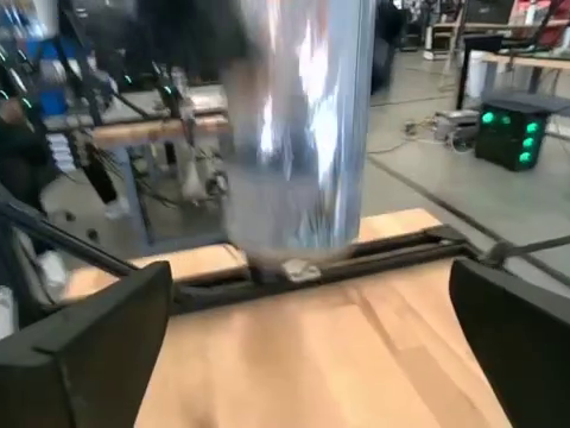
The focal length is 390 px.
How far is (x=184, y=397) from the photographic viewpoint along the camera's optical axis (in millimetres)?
468

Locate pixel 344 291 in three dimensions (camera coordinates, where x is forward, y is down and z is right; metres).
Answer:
(0.635, 0.128, 0.098)

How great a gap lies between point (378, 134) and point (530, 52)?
4.766 feet

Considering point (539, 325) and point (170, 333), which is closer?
point (539, 325)

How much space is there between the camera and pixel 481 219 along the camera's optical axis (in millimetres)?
2420

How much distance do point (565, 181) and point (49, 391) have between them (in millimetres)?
3476

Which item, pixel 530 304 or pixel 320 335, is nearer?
pixel 530 304

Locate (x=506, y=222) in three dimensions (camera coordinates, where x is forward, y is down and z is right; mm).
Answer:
(2354, 54, 1344)

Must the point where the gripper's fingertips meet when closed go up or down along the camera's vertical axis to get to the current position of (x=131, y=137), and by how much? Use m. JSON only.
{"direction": "up", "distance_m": 0.360}

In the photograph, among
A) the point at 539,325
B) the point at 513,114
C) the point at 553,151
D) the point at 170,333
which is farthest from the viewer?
the point at 553,151

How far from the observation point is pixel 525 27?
327.0 cm

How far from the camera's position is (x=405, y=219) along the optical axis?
2.721 feet

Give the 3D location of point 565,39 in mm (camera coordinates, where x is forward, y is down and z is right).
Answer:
(2920, -1309, 2113)

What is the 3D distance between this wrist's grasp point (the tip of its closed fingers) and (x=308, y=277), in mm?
551

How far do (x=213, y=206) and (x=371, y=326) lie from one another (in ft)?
7.019

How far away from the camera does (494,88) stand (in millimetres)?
3575

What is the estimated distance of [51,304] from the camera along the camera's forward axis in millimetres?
599

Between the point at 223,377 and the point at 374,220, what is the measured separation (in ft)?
1.571

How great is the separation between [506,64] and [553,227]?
5.612 feet

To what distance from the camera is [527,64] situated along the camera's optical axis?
119.10 inches

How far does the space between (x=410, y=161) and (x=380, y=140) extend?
60.4 centimetres

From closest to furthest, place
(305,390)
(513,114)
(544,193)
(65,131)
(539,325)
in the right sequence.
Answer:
(539,325)
(305,390)
(65,131)
(544,193)
(513,114)

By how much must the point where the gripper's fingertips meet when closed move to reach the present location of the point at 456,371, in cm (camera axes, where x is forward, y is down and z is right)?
(37.2, 17.7, 20.6)

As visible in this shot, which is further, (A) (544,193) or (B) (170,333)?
(A) (544,193)

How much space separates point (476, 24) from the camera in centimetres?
357.0

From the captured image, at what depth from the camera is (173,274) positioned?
700 mm

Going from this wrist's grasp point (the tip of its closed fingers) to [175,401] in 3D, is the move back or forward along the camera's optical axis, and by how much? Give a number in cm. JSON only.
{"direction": "forward", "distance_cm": 35.6}
